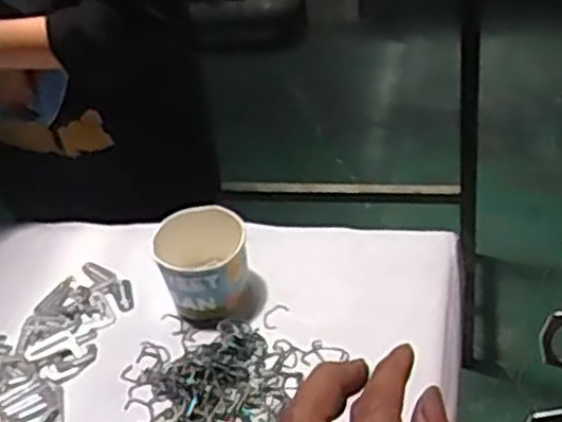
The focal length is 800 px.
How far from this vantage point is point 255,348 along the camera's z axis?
0.75m

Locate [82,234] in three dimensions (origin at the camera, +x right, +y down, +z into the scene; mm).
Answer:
(-230, 28, 943)

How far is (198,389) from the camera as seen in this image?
70.5cm

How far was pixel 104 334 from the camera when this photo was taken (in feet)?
2.63

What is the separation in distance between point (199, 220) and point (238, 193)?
3.661ft

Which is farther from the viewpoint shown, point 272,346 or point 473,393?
point 473,393

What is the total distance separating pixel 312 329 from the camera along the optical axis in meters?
0.77

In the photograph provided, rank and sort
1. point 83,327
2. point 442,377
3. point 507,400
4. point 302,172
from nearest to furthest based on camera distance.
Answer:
point 442,377, point 83,327, point 507,400, point 302,172

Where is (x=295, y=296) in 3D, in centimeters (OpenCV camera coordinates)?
(1.5, 8.7, 81.8)

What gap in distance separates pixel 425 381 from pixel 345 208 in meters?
1.19

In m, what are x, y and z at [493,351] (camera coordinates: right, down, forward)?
(0.521, 0.343, 1.936)

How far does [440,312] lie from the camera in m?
0.78

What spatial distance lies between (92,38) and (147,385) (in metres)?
0.39

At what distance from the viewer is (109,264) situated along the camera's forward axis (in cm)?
89.7

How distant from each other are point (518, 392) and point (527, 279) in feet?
1.33

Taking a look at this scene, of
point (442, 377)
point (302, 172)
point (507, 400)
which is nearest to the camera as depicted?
point (442, 377)

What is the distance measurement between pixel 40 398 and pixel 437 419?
0.54m

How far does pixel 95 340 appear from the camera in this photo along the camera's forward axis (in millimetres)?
793

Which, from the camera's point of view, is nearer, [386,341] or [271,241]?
[386,341]

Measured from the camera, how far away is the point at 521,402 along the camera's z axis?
1.83 metres

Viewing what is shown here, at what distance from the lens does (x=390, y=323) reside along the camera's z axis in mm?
772

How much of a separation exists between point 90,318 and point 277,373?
0.22 metres

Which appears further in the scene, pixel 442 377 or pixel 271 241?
pixel 271 241
